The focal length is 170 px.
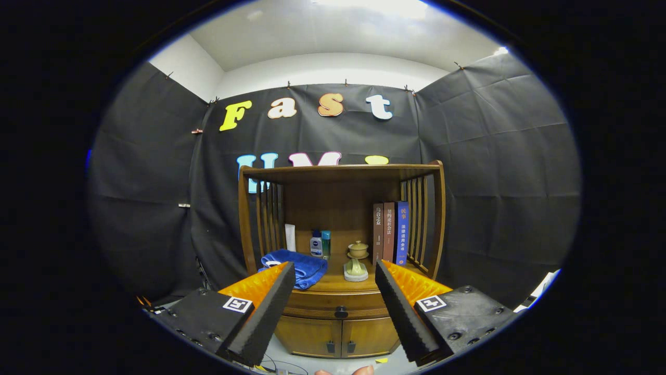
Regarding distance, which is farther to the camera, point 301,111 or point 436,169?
point 301,111

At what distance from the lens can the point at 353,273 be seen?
1.548ft

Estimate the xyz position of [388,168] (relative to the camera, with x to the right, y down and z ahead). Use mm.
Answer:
(132, -76, 418)

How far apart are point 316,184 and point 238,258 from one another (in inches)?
37.56

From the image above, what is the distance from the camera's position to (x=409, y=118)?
3.879 ft

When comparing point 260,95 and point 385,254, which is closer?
point 385,254

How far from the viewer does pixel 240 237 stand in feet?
3.496

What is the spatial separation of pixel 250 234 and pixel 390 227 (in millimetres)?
465

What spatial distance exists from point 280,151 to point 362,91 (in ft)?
2.998

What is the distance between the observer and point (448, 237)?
901 mm

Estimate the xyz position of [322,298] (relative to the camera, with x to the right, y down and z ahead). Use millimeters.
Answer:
(-39, 331, 391)

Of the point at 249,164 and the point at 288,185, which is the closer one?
the point at 288,185

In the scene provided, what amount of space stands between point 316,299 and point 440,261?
0.959 m

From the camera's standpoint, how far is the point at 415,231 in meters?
0.594

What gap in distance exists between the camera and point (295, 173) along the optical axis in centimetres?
46.9

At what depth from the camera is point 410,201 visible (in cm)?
62.7

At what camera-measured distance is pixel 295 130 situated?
1.133m
